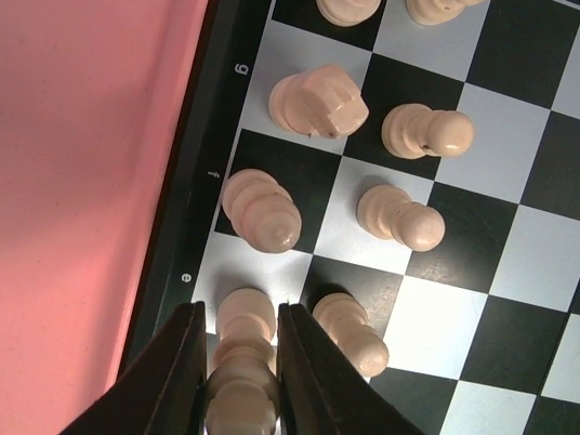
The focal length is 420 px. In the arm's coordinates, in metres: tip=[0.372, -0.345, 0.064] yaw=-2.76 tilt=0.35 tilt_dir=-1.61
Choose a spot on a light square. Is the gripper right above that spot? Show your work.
Light square: at (495, 167)
Going straight down, the gripper lands at: (242, 330)
Gap right in the picture: about 0.086 m
Gap up in the picture: about 0.034 m
Picture right, in the arm's axes = (cos(yaw), sin(yaw)) = (cos(-2.76), sin(-2.76)) = (-0.928, -0.372)
Picture up, in the arm's axes = (-sin(yaw), cos(yaw)) = (0.372, -0.928)
Move = gap right * picture right + gap up * picture up = 0.086 * (-0.928, -0.372) + 0.034 * (0.372, -0.928) = (-0.067, -0.064) m
Target = tip + move = (0.372, -0.345) + (-0.067, -0.064) = (0.305, -0.409) m
Length of the move = sqrt((-0.067)^2 + (-0.064)^2) = 0.093 m
Lined up (within 0.02 m)? 0.093 >= 0.02, so no
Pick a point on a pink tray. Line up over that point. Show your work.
Pink tray: at (47, 28)
Going straight down, the gripper lands at: (242, 330)
Gap right in the picture: about -0.052 m
Gap up in the picture: about 0.075 m
Picture right, in the arm's axes = (cos(yaw), sin(yaw)) = (cos(-2.76), sin(-2.76)) = (-0.928, -0.372)
Picture up, in the arm's axes = (-sin(yaw), cos(yaw)) = (0.372, -0.928)
Move = gap right * picture right + gap up * picture up = -0.052 * (-0.928, -0.372) + 0.075 * (0.372, -0.928) = (0.076, -0.050) m
Target = tip + move = (0.372, -0.345) + (0.076, -0.050) = (0.448, -0.395) m
Length of the move = sqrt(0.076^2 + (-0.050)^2) = 0.091 m
Lined up before moving (within 0.02 m)? 0.091 >= 0.02, so no
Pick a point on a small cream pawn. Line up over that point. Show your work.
Small cream pawn: at (386, 212)
Going straight down, the gripper lands at: (242, 330)
Gap right in the picture: about 0.043 m
Gap up in the picture: about 0.022 m
Picture right, in the arm's axes = (cos(yaw), sin(yaw)) = (cos(-2.76), sin(-2.76)) = (-0.928, -0.372)
Picture up, in the arm's axes = (-sin(yaw), cos(yaw)) = (0.372, -0.928)
Move = gap right * picture right + gap up * picture up = 0.043 * (-0.928, -0.372) + 0.022 * (0.372, -0.928) = (-0.032, -0.036) m
Target = tip + move = (0.372, -0.345) + (-0.032, -0.036) = (0.340, -0.381) m
Length of the move = sqrt((-0.032)^2 + (-0.036)^2) = 0.048 m
Lined up before moving (within 0.02 m)? 0.048 >= 0.02, so no
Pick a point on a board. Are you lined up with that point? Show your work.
Board: at (479, 316)
Going straight down, the gripper lands at: (242, 330)
Gap right in the picture: about 0.085 m
Gap up in the picture: about -0.017 m (measured parallel to the ground, though from here the point appears above the landing spot)
Picture right, in the arm's axes = (cos(yaw), sin(yaw)) = (cos(-2.76), sin(-2.76)) = (-0.928, -0.372)
Picture up, in the arm's axes = (-sin(yaw), cos(yaw)) = (0.372, -0.928)
Move = gap right * picture right + gap up * picture up = 0.085 * (-0.928, -0.372) + (-0.017) * (0.372, -0.928) = (-0.085, -0.016) m
Target = tip + move = (0.372, -0.345) + (-0.085, -0.016) = (0.287, -0.361) m
Length of the move = sqrt((-0.085)^2 + (-0.016)^2) = 0.086 m
Lined up (within 0.02 m)? 0.086 >= 0.02, so no
